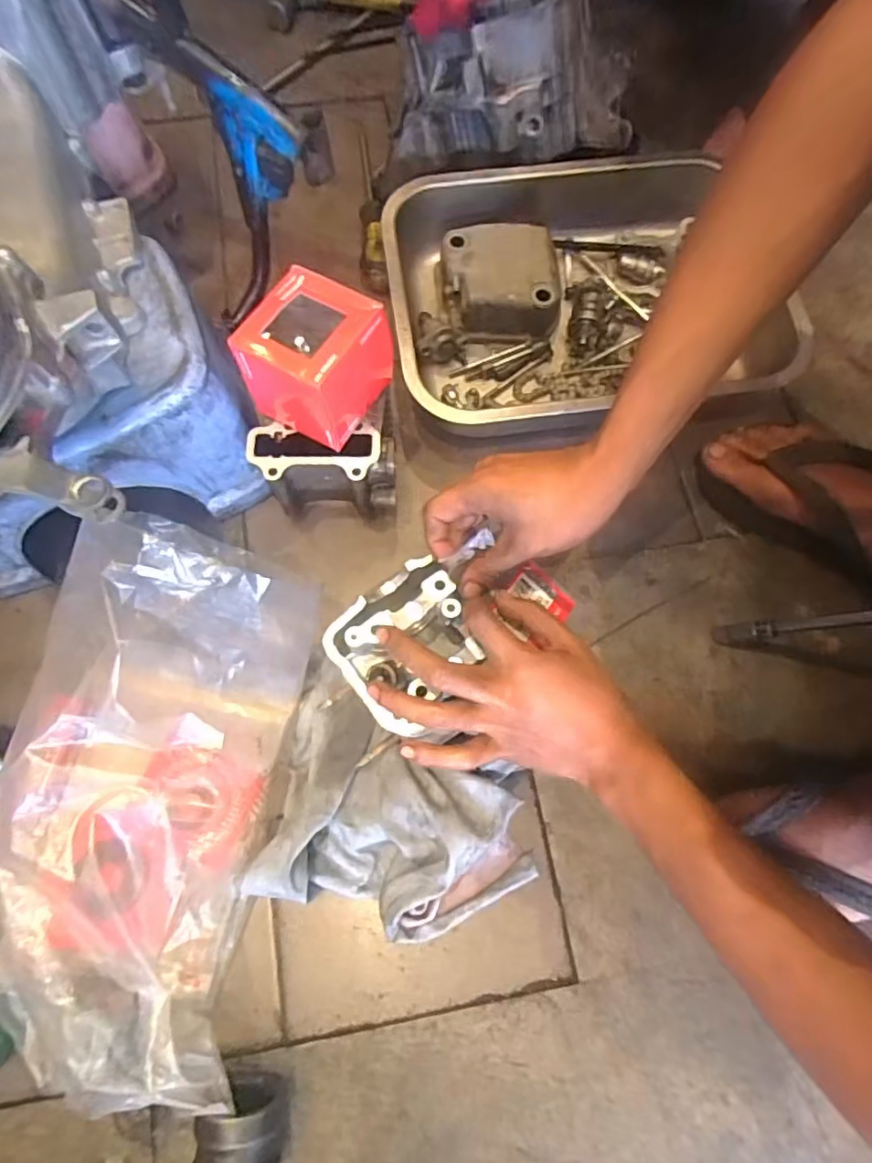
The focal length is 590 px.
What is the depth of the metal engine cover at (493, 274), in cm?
55.8
